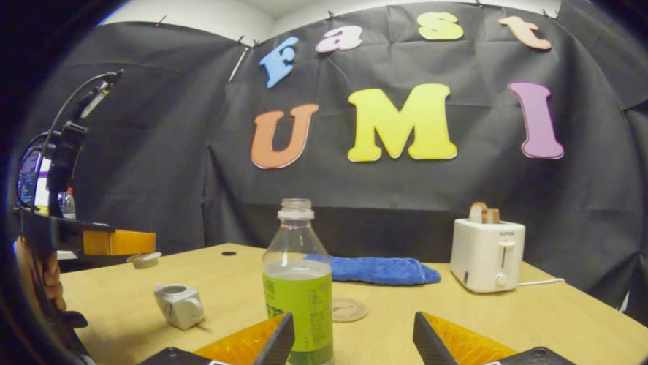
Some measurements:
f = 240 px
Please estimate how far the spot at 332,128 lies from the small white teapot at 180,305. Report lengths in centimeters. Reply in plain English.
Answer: The Euclidean distance from the spot at 332,128 to the small white teapot at 180,305 measures 74 cm.
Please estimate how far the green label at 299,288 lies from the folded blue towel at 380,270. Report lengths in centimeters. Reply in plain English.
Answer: The Euclidean distance from the green label at 299,288 to the folded blue towel at 380,270 measures 41 cm.
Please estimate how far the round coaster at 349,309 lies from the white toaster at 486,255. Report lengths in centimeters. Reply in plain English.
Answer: The Euclidean distance from the round coaster at 349,309 to the white toaster at 486,255 measures 28 cm.
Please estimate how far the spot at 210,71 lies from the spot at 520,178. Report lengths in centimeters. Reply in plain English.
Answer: The Euclidean distance from the spot at 210,71 to the spot at 520,178 measures 159 cm.
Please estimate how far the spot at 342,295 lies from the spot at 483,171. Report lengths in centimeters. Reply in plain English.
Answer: The Euclidean distance from the spot at 342,295 to the spot at 483,171 measures 52 cm.
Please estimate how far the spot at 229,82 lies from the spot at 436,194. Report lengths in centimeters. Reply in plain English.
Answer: The Euclidean distance from the spot at 229,82 to the spot at 436,194 measures 137 cm.
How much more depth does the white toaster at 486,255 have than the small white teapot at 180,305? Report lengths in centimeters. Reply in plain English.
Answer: The distance from the camera to the white toaster at 486,255 minus the distance to the small white teapot at 180,305 comes out to 11 cm.
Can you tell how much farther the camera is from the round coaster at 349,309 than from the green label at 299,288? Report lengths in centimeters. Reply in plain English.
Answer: The round coaster at 349,309 sits deeper in the scene than the green label at 299,288, by 18 cm.
